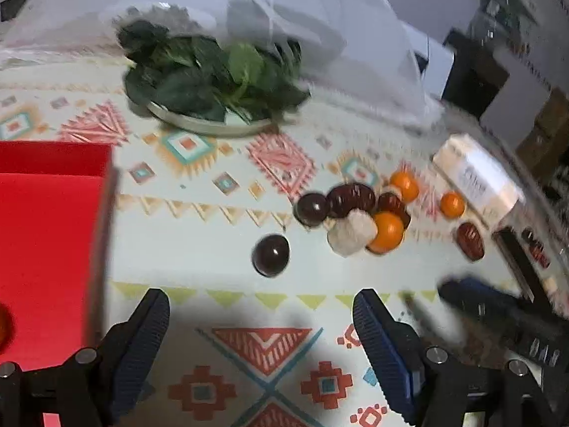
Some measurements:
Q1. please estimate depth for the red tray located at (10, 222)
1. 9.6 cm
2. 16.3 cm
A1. 2

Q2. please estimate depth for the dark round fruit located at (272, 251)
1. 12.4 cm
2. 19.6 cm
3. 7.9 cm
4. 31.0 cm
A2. 2

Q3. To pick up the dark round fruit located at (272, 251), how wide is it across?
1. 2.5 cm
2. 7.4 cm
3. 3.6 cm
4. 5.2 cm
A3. 1

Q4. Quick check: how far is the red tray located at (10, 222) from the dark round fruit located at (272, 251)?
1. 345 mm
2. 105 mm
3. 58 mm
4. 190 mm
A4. 4

